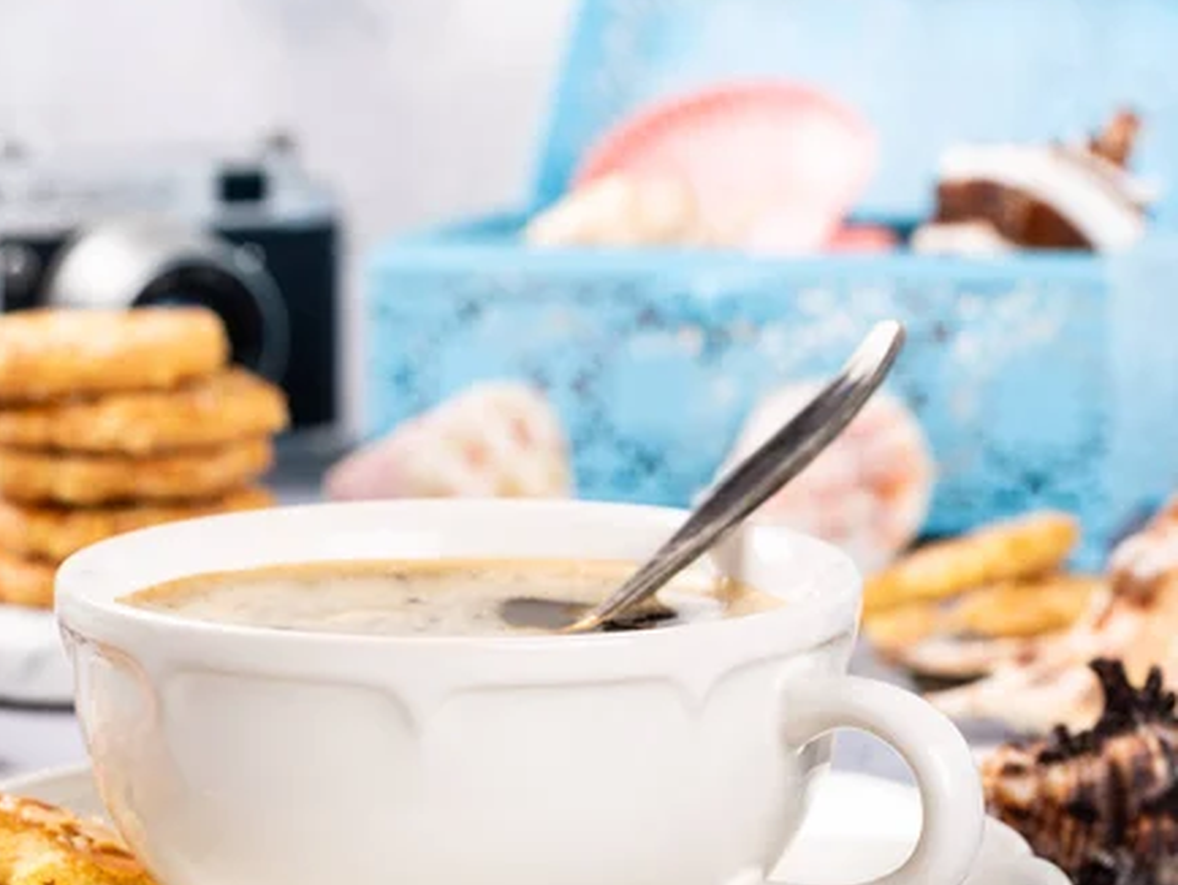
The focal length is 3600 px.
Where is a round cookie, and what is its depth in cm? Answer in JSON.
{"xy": [109, 473], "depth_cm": 69.8}
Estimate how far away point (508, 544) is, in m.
0.501
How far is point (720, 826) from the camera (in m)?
0.445
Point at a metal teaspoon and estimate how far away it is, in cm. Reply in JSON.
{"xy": [728, 500], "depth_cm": 46.2}
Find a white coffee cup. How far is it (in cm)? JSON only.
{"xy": [489, 764], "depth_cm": 43.3}
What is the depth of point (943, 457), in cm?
76.9
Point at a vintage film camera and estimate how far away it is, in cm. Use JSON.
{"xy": [180, 251], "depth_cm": 89.7}
